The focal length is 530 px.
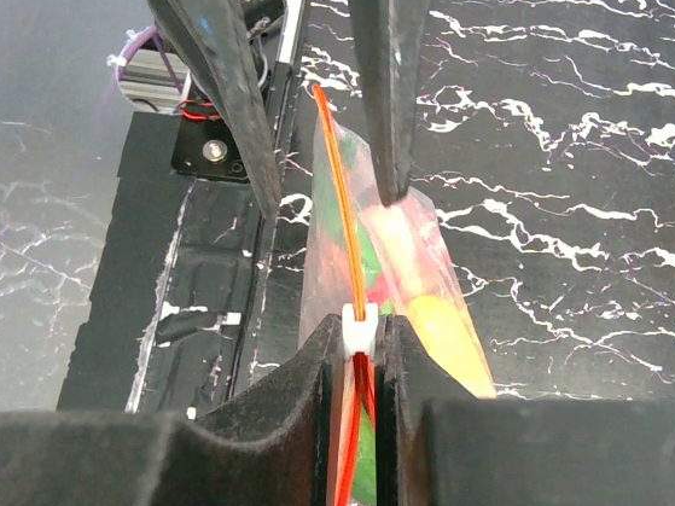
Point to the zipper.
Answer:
[342,210]

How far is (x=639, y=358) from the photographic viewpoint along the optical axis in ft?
1.307

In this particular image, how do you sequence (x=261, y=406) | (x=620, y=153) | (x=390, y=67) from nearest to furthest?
(x=261, y=406)
(x=390, y=67)
(x=620, y=153)

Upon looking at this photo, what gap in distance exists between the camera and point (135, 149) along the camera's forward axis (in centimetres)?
46.2

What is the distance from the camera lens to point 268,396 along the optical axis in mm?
87

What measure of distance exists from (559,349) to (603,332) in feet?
0.135

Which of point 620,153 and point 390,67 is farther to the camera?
point 620,153

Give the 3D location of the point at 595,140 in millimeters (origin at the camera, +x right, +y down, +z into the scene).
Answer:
(240, -104, 464)

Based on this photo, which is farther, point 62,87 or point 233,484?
point 62,87

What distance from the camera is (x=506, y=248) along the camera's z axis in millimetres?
430

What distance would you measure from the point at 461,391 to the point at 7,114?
511 millimetres

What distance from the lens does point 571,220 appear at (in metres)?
0.438

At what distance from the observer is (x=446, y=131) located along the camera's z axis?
18.40 inches

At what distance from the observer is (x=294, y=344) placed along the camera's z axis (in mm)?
407

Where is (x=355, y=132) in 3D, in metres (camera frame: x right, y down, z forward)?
(0.017, -0.107, 0.468)

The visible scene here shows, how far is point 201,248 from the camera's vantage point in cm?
43.4

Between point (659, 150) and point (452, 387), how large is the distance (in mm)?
482

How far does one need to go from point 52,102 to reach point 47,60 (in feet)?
0.145
